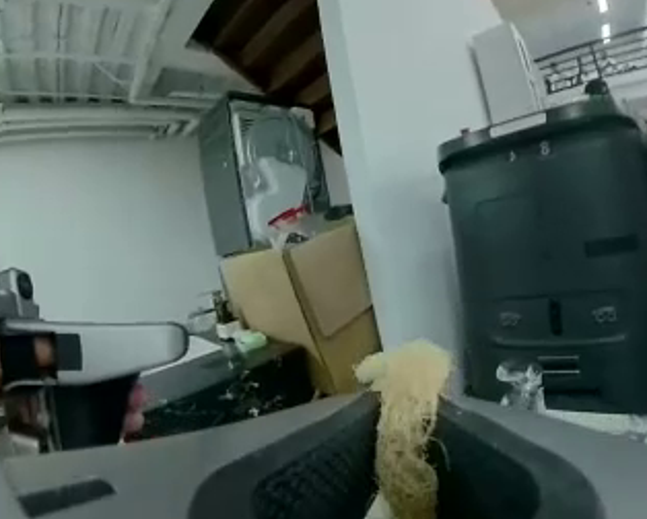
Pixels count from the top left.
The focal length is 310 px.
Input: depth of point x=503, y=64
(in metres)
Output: around 1.38 m
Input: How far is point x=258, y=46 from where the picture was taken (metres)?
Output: around 1.91 m
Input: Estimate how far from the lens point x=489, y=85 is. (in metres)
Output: around 1.47 m
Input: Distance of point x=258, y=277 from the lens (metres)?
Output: around 0.95 m
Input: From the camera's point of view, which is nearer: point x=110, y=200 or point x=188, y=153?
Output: point x=110, y=200
